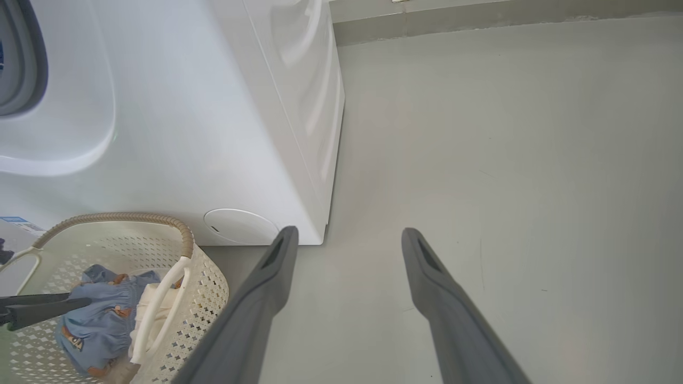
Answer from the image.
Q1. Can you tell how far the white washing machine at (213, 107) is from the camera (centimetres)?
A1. 21.1 cm, roughly.

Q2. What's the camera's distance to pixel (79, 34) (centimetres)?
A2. 18.3 cm from the camera.

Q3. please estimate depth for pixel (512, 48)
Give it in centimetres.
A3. I'd estimate 68.5 cm.

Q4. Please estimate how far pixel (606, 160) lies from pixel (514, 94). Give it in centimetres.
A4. Somewhere around 22.4 cm.

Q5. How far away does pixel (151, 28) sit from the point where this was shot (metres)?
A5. Maybe 0.165 m.

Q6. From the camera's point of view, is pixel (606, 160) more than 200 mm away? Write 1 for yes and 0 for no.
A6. 1

